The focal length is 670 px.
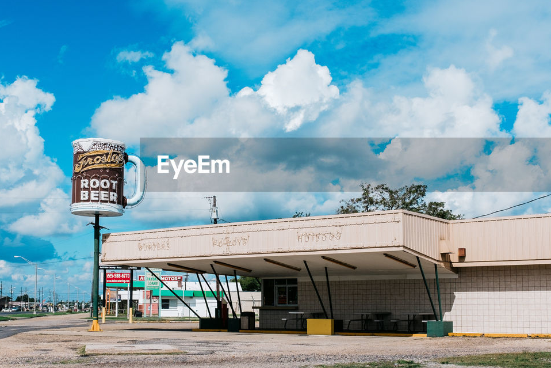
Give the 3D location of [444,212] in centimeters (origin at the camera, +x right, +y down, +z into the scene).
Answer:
(1583, 264, 6341)

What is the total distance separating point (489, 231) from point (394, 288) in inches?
235

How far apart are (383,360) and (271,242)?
14.4 metres

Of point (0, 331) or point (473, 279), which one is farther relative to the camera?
point (0, 331)

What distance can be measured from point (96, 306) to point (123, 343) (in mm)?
14466

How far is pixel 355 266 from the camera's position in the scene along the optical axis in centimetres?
3211

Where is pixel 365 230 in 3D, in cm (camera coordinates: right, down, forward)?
(368, 191, 2754)

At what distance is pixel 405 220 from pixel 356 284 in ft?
27.5

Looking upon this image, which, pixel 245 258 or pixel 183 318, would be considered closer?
pixel 245 258

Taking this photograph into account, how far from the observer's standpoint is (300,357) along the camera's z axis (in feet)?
58.6

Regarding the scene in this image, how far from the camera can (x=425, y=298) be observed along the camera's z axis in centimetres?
3220

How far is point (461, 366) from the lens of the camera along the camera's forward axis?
14.8 metres

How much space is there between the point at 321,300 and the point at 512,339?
386 inches

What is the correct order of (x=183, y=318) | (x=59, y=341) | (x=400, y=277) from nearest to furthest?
(x=59, y=341), (x=400, y=277), (x=183, y=318)

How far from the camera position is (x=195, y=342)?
25.3 metres

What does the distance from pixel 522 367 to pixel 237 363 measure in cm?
654

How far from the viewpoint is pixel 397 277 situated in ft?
108

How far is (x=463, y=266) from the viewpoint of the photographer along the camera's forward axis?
98.0ft

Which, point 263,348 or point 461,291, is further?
point 461,291

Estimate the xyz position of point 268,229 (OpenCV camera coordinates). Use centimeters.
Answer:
(-31, 208, 3057)

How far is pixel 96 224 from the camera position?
45136 millimetres

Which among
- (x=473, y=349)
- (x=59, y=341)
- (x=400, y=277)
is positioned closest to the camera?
(x=473, y=349)

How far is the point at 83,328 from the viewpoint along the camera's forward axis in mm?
40328
